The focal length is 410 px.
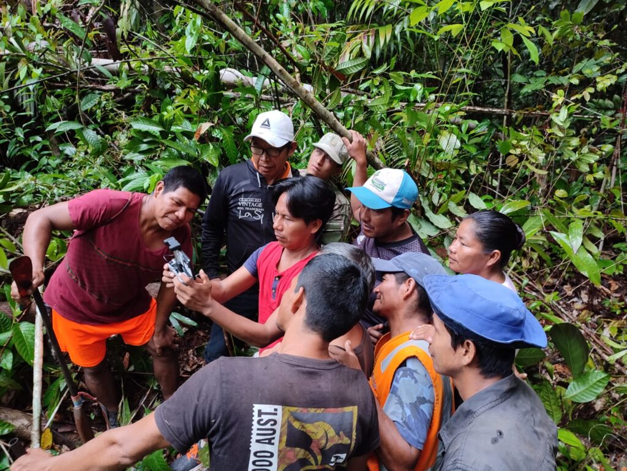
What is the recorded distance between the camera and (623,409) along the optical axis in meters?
3.28

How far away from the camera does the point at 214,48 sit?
3.65 m

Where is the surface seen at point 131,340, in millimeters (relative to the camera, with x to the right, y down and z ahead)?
(-1284, 742, 2908)

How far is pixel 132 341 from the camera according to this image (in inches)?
115

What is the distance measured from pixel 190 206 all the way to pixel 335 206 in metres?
0.99

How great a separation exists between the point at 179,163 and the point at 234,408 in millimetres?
2575

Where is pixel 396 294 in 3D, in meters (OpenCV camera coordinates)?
(0.39, 0.28, 1.94)

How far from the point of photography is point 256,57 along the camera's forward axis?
2346mm

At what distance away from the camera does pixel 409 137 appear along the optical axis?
3779mm

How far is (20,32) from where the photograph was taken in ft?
12.9

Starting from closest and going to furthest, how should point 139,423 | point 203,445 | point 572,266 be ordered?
1. point 139,423
2. point 203,445
3. point 572,266

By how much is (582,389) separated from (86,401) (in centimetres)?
359

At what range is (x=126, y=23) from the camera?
155 inches

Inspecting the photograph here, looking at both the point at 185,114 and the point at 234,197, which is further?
the point at 185,114

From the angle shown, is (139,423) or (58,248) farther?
(58,248)

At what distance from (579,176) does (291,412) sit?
5.88 m

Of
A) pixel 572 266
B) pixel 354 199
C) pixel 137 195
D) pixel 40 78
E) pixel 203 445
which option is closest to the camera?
pixel 203 445

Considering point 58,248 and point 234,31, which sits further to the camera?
point 58,248

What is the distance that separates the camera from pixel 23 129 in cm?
496

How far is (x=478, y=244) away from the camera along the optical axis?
2.42m

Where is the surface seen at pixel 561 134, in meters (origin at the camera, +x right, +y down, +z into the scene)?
(2.39, -0.98, 3.96)

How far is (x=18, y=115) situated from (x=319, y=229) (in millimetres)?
4865

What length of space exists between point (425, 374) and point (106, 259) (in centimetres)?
193
